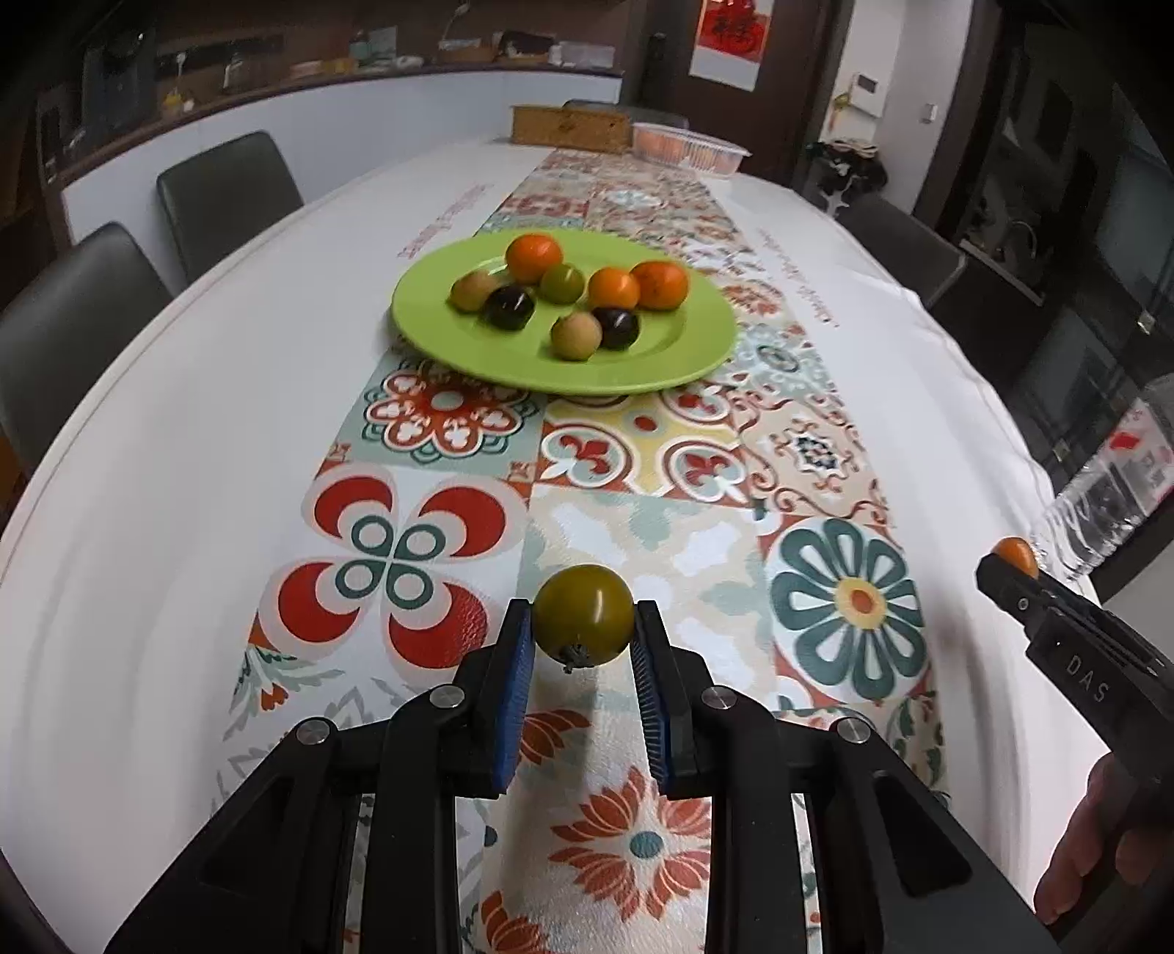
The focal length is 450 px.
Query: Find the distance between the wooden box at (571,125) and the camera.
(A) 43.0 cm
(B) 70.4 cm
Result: B
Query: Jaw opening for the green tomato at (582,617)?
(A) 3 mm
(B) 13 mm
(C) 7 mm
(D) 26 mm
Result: D
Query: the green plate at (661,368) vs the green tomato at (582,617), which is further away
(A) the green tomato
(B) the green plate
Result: B
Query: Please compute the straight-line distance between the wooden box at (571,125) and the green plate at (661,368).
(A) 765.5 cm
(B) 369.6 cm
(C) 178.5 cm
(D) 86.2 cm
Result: D
